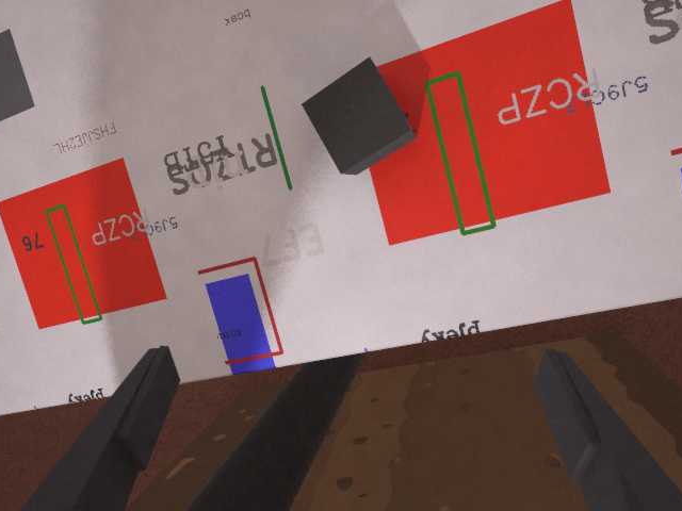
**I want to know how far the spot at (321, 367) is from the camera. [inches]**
About 27.6in

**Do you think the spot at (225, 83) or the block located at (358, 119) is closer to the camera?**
The block located at (358, 119)

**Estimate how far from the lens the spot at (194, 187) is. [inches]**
About 13.8in

